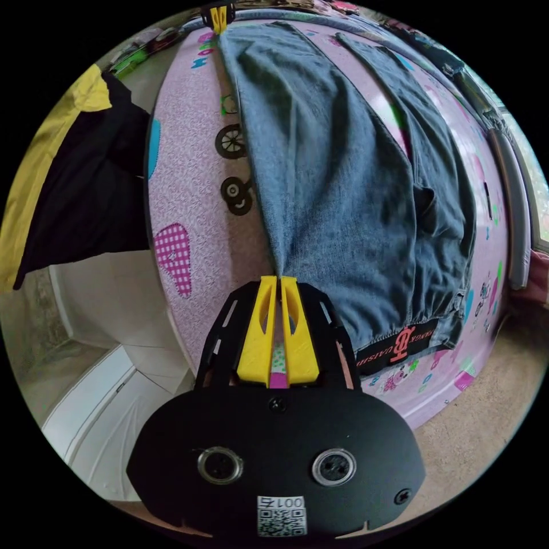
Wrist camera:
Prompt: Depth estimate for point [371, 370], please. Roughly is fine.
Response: About 29 cm.

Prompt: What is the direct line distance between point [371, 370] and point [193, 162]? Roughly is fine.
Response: Best guess: 51 cm.

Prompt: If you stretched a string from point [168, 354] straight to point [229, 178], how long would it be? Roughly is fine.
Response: It comes to 155 cm.

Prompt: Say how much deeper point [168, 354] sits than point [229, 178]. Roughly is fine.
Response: By about 97 cm.

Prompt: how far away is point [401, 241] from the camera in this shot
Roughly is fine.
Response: It's 21 cm away.

